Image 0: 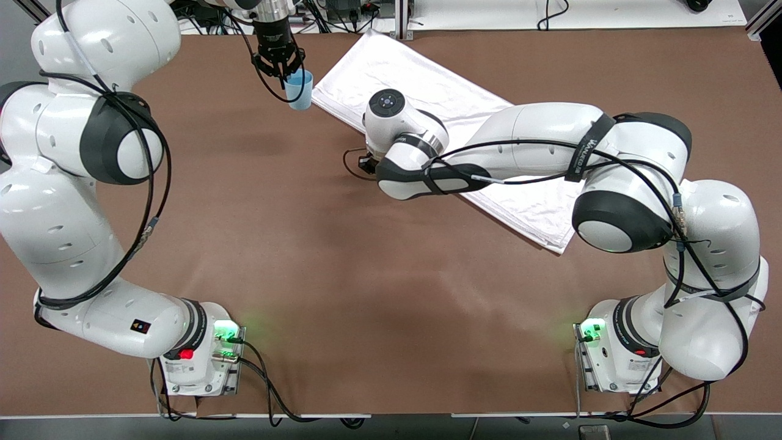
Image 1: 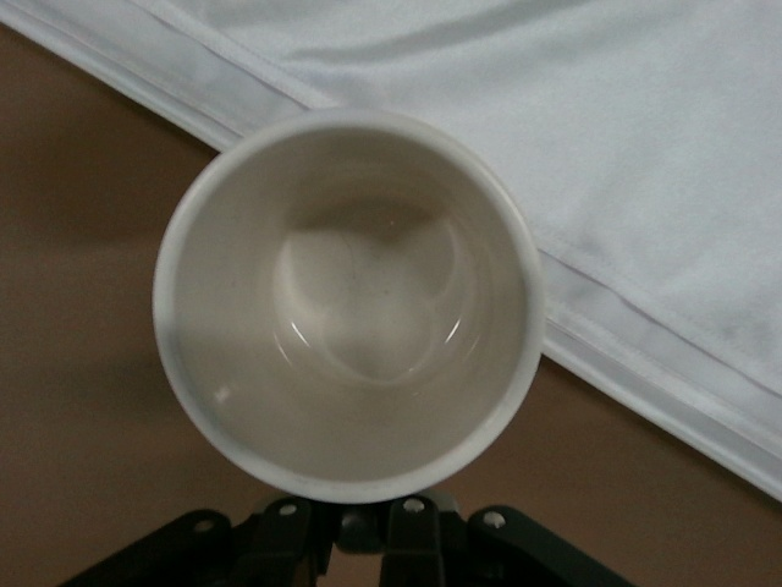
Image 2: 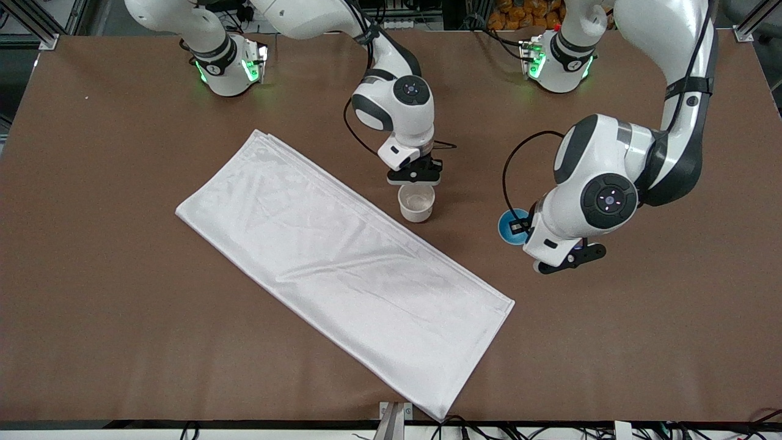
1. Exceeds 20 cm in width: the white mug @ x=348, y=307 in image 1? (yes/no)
no
